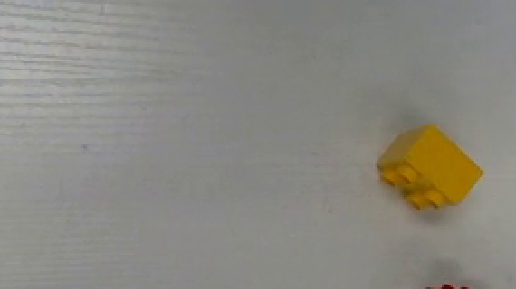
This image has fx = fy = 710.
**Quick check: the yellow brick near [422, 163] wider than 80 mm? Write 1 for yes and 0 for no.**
0

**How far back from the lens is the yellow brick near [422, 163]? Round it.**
About 12 in.

